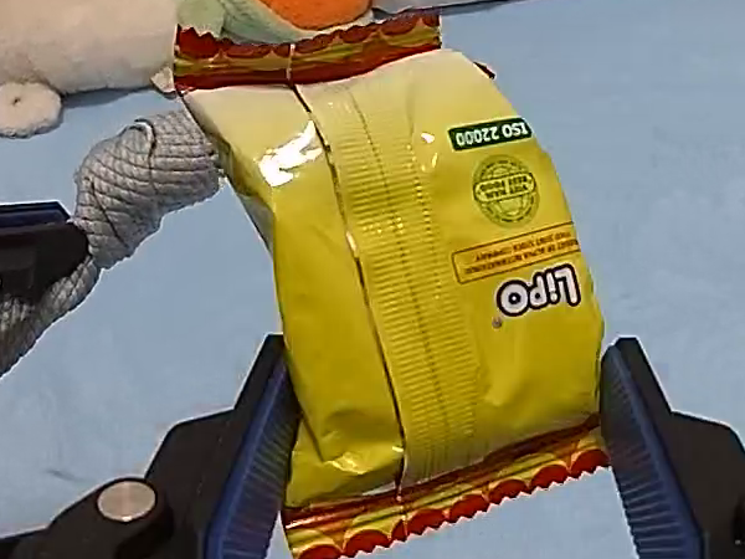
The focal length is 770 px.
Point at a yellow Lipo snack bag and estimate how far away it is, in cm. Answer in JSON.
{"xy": [406, 205], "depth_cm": 11.3}
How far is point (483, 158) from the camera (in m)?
0.119
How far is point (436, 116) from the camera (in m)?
0.119
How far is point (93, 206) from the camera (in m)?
0.227
